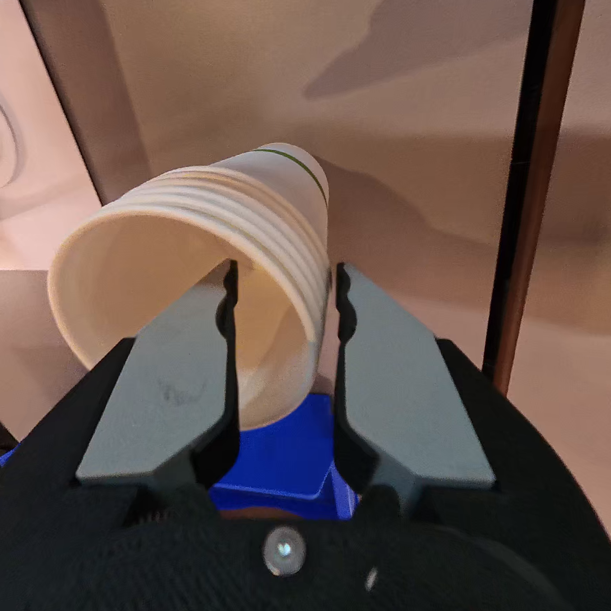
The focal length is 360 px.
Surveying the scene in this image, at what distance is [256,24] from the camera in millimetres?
185

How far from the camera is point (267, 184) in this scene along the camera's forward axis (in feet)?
0.400

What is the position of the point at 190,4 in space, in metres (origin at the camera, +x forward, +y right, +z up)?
(0.184, -0.061, 0.158)

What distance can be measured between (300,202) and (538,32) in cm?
15.2

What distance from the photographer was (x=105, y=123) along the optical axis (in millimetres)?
226

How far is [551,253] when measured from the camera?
0.751 ft

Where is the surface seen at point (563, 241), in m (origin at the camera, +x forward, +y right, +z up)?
(0.223, 0.153, 0.039)

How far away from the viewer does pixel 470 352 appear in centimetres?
28.1

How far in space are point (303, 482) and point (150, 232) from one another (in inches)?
7.79

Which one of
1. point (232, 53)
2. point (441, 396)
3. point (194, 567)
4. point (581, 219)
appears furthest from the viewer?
point (581, 219)

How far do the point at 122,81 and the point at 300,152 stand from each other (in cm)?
11.6

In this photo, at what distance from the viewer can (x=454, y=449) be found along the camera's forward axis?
6.9 centimetres

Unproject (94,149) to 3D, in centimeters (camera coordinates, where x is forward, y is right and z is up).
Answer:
(23.7, -14.3, 10.6)

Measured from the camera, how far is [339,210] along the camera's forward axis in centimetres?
23.4

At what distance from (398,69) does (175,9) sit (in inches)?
4.79

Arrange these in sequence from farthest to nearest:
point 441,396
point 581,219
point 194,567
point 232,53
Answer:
point 581,219 → point 232,53 → point 441,396 → point 194,567

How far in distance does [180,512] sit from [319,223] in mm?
119

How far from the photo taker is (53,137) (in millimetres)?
233

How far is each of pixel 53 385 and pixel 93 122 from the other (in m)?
0.313

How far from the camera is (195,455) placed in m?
0.067

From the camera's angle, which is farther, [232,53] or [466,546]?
[232,53]

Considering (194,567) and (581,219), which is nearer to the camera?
(194,567)
